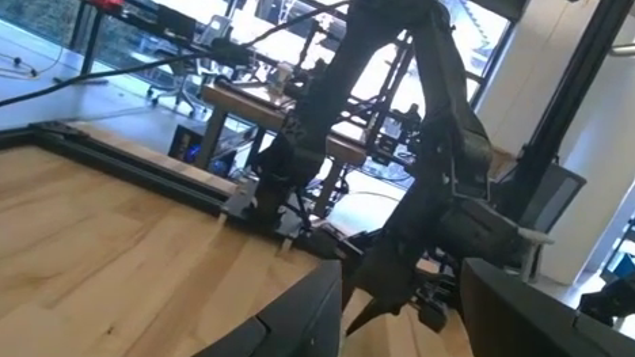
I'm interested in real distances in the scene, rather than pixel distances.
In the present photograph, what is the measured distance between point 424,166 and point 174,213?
0.39m

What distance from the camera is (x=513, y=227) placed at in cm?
40.8

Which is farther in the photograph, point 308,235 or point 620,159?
point 620,159

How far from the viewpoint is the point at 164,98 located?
14.861 ft

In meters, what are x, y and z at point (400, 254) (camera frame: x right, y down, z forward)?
(0.089, 0.081, 0.459)

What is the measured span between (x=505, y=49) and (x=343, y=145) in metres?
3.02

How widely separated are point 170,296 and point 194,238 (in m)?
0.15

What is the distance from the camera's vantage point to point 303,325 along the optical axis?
70mm

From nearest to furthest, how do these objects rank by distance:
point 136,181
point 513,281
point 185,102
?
point 513,281 < point 136,181 < point 185,102

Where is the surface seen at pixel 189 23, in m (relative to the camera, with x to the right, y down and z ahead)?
(-1.144, -1.396, 4.169)

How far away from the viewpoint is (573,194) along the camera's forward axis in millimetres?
2380

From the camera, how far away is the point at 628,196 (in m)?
3.73

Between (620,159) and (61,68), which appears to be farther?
(61,68)

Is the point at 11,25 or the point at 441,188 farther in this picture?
the point at 11,25

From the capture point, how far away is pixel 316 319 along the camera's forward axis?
0.07 metres

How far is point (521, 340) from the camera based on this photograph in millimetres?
70

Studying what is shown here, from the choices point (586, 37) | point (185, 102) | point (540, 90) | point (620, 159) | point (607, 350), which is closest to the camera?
point (607, 350)

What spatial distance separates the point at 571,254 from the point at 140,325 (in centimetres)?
438.4

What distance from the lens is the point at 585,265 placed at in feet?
13.13

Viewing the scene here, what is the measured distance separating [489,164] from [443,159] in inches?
2.15

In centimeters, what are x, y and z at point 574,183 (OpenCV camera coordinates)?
(147.9, 3.0, 237.6)

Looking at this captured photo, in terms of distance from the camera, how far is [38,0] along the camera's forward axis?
4505mm

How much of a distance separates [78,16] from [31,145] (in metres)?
4.41
